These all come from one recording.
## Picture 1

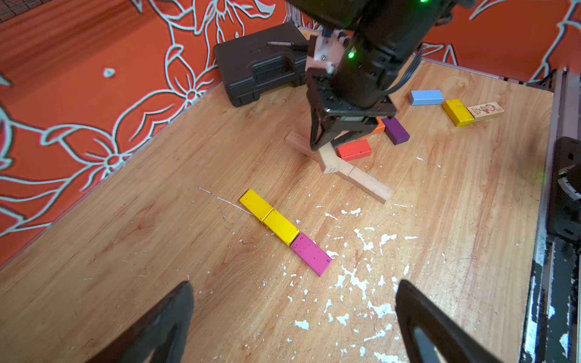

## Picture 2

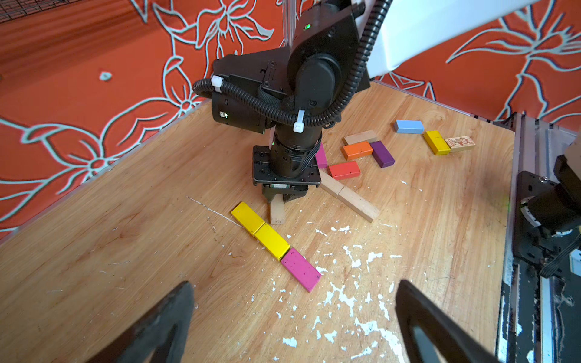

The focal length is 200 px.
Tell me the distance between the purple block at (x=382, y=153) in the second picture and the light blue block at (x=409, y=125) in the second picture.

The distance separating the purple block at (x=382, y=153) in the second picture and the light blue block at (x=409, y=125) in the second picture is roughly 11.9 cm.

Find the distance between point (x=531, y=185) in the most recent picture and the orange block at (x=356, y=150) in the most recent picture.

Measured point to point, point (x=531, y=185) in the most recent picture and the orange block at (x=356, y=150) in the most recent picture are 35.2 cm apart.

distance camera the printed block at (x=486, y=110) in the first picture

Looking through the camera, the printed block at (x=486, y=110) in the first picture is about 41.1 cm away.

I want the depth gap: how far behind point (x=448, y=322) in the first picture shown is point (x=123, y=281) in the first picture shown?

Point (x=123, y=281) in the first picture shown sits deeper in the scene than point (x=448, y=322) in the first picture shown, by 25.9 cm.

